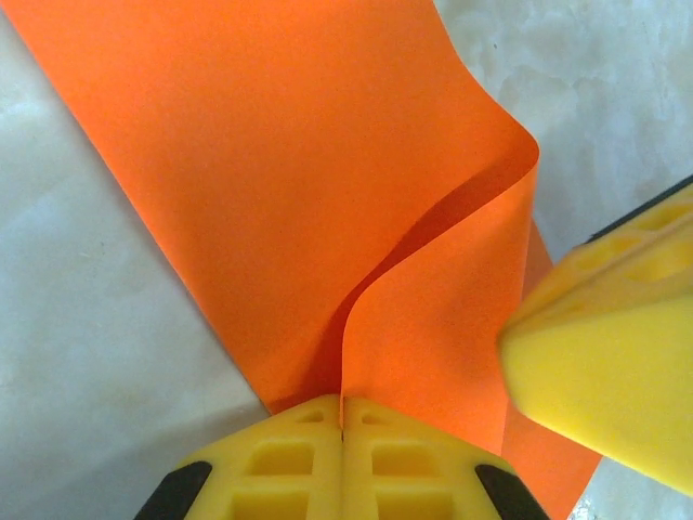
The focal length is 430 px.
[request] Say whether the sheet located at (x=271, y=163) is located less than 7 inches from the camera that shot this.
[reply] Yes.
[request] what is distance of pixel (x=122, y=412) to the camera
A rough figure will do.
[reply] 3 inches.
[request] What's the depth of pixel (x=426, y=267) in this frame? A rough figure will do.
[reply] 4 inches.
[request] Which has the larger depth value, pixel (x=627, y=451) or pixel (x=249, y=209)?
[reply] Pixel (x=249, y=209).
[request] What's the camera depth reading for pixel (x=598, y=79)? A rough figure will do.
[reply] 6 inches.
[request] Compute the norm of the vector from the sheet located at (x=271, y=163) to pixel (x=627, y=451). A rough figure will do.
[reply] 3 inches.
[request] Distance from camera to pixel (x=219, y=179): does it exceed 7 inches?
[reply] No.
